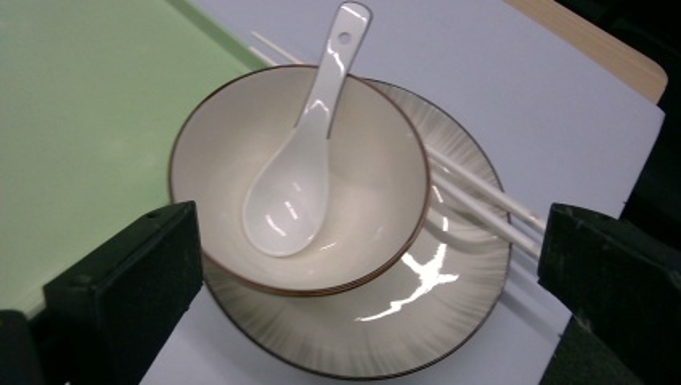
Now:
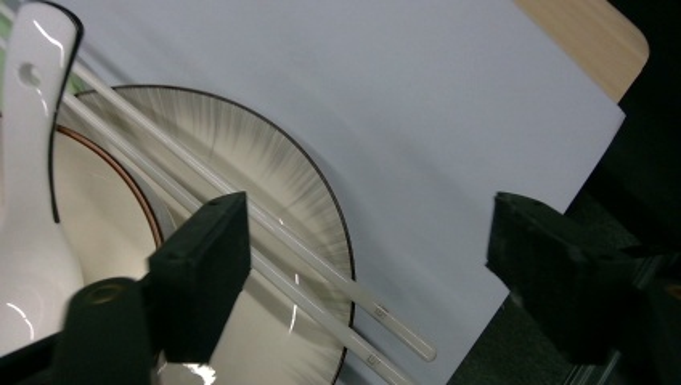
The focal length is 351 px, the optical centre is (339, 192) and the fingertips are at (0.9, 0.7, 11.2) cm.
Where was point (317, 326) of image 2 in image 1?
[477, 231]
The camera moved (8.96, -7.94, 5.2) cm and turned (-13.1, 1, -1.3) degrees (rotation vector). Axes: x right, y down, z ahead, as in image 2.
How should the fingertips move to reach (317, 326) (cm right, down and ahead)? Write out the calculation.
Match in image 1: (477, 231)
Lens distortion: small
Without the rotation = (477, 231) rotated by (13.1, -1, 1.3) degrees = (470, 153)
Parallax in y = 153 − 326 = -173 px
Pixels from centre = 153 − 192 = -39 px
Depth = (focal length × move down − pixels from centre × move ahead) / parallax = (351 × (-7.94) − (-39) × 5.2) / (-173) = (-2786.94 − (-202.8)) / (-173) = -2584.14 / (-173) = 14.9 cm
Right of the camera = (x − centre x) × depth / focal length = (317 − 339) × 14.9 / 351 = -0.9 cm
Down from the camera = (y − centre y) × depth / focal length = (326 − 192) × 14.9 / 351 = 5.7 cm
From the fingertips = (right, down, depth) − fingertips = (-0.9, 5.7, 14.9) − (0.9, 0.7, 11.2) = (-1.8, 5.0, 3.7) cm
Between the fingers? no
